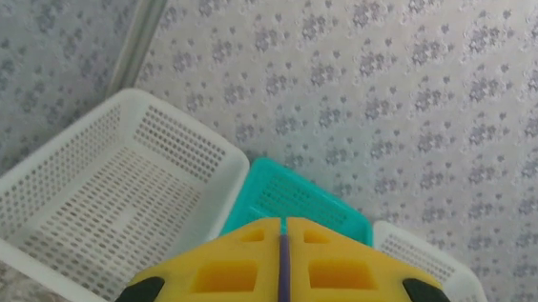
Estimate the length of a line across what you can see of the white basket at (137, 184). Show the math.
True span ≈ 35.4 cm
Edge pixels: (20, 270), (211, 131)
Span in the image = sqrt((211 - 20)^2 + (270 - 131)^2) = 236 px
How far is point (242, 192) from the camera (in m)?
0.624
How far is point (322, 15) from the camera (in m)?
0.612
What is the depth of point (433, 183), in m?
0.712
